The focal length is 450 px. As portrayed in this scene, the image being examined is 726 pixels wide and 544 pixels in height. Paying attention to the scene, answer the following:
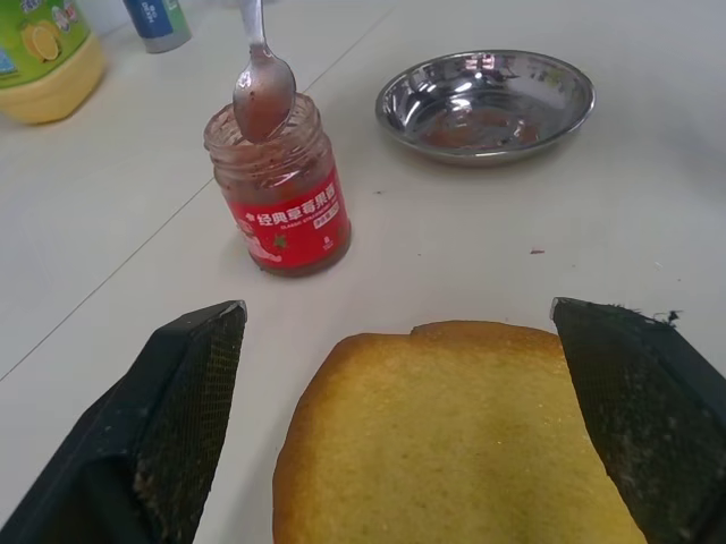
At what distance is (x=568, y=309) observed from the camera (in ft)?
0.317

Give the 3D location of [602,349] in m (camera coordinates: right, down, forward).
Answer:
(0.045, 0.014, 0.082)

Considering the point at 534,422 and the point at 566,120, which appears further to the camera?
the point at 566,120

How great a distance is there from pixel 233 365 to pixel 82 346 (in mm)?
193

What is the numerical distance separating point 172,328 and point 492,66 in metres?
0.330

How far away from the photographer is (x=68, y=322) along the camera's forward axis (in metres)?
0.255

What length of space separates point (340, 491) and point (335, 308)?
0.101m

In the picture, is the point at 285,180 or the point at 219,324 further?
the point at 285,180

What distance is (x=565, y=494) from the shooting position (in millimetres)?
130

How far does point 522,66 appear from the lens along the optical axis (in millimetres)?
321

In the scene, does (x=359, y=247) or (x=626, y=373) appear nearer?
(x=626, y=373)

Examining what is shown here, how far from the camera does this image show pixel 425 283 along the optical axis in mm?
232

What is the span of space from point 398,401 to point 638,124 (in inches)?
10.42

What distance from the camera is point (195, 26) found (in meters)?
0.609

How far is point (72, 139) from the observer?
1.378ft

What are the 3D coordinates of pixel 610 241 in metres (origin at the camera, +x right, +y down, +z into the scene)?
(0.129, -0.018, 0.230)

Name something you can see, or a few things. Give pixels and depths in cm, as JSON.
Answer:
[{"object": "spoon", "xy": [263, 88], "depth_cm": 18.9}]

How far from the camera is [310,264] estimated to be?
0.238 metres
